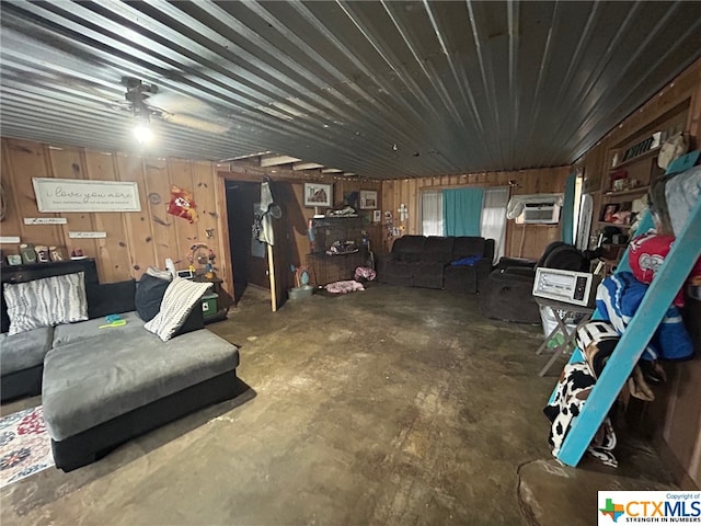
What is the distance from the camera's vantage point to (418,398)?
2.28 m

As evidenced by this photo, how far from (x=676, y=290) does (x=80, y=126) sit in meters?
4.28

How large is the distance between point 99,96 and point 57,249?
6.76 feet

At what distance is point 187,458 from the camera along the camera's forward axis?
1739 millimetres

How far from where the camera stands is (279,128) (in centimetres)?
273

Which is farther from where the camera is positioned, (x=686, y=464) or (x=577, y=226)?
(x=577, y=226)

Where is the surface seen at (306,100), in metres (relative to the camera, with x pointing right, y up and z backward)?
(-0.33, 1.19, -2.09)

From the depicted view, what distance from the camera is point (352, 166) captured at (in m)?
4.88

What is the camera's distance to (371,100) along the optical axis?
2.12 m

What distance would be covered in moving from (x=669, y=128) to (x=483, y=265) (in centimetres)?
332

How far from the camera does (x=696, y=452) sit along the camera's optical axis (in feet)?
4.65

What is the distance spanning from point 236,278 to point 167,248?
2.56 metres

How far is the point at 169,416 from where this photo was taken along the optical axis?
6.62 ft

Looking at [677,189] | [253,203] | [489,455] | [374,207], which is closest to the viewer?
[677,189]

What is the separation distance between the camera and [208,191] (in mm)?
4250

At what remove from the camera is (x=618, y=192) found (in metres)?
2.70

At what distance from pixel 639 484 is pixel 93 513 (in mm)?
2814

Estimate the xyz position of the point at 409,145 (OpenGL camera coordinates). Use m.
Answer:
(0.72, 1.45, -3.52)

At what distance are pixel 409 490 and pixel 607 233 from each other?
2.91 m

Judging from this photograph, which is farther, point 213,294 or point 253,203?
point 253,203

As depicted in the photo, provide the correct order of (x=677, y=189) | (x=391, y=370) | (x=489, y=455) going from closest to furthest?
(x=677, y=189) → (x=489, y=455) → (x=391, y=370)

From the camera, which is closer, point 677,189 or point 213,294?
point 677,189

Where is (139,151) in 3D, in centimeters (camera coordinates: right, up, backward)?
(-258, 136, -350)
